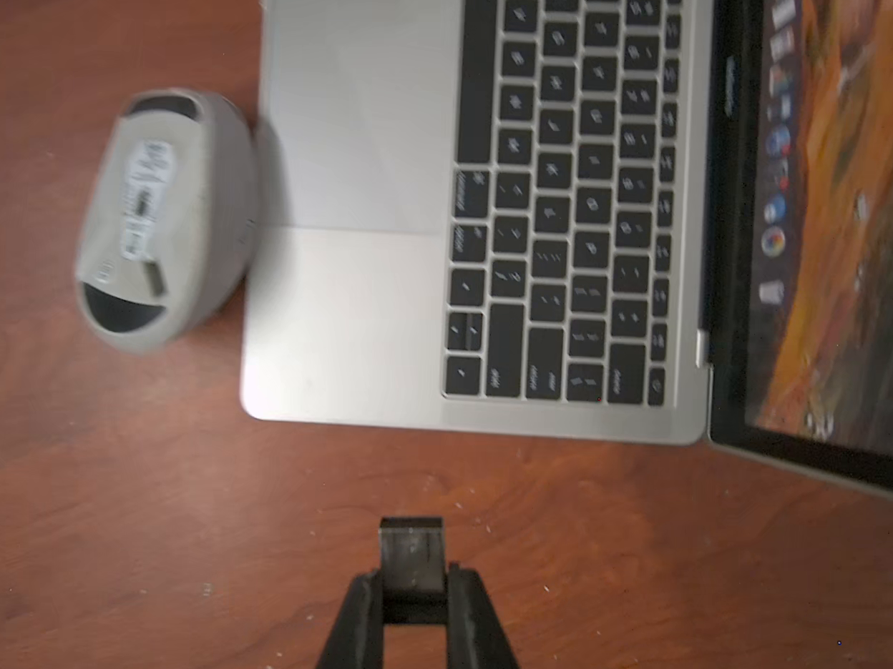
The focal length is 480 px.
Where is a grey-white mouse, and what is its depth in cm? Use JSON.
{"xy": [167, 220], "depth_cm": 18.8}
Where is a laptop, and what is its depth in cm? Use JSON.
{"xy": [349, 324], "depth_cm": 22.5}
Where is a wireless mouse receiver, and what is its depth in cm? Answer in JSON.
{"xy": [410, 549], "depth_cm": 8.6}
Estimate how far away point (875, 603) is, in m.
0.225
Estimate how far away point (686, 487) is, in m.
0.226
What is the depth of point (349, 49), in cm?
22.2
